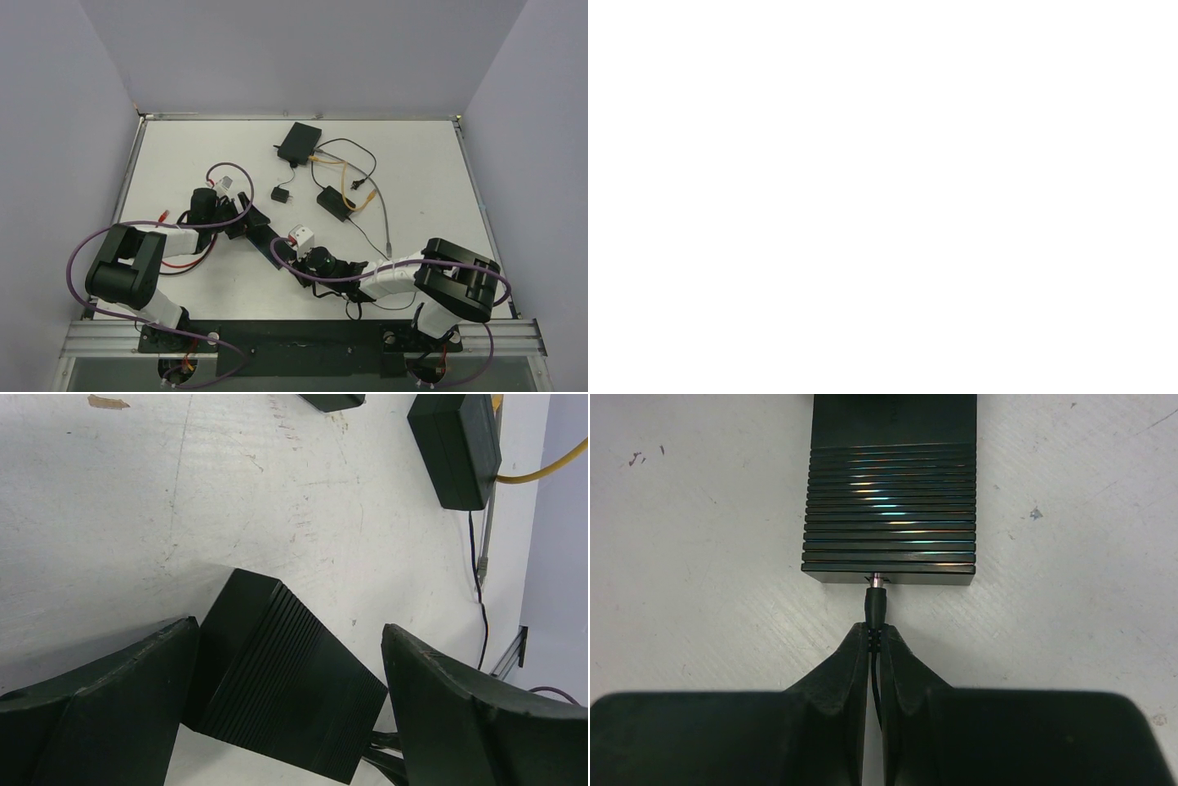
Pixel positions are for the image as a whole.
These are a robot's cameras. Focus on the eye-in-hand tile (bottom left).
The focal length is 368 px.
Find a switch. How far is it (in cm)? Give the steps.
Position in the image: (284, 685)
Opposite edges: (261, 754), (311, 611)
Size in pixels = sqrt((311 - 261)^2 + (754 - 611)^2) = 151 px
Real size: about 6.5 cm
Distance from the camera = focal length * real size / size in pixels = 368 * 6.5 / 151 = 15.8 cm
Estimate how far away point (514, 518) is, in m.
0.54
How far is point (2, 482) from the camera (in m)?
0.10
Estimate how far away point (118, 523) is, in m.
0.12
